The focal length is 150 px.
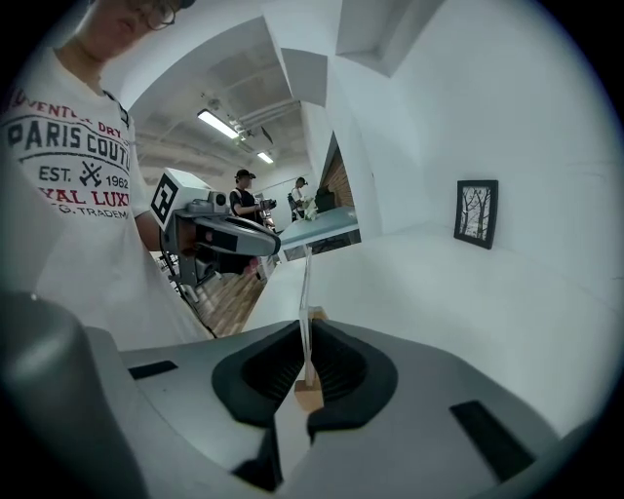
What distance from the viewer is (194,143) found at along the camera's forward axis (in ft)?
7.820

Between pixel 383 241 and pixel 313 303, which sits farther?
pixel 383 241

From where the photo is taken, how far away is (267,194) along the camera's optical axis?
411.8cm

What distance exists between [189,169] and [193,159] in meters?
0.322

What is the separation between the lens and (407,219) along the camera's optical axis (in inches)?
18.61

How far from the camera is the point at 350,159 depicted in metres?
0.625

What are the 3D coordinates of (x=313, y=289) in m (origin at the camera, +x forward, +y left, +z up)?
(0.336, -0.007, -0.102)

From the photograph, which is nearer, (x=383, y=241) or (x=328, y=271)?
(x=328, y=271)

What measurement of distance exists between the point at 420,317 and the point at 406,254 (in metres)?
0.198

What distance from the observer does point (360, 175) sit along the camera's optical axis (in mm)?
567

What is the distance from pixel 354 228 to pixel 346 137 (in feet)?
1.897

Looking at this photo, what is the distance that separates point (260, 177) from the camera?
399.7 centimetres

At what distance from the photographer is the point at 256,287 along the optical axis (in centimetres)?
228.8

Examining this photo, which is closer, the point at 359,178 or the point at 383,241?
the point at 383,241

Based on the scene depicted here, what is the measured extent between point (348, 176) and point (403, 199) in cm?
41.5

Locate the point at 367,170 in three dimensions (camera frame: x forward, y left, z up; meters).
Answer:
(0.473, -0.201, 0.271)

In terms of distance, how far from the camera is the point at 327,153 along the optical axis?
1460 mm
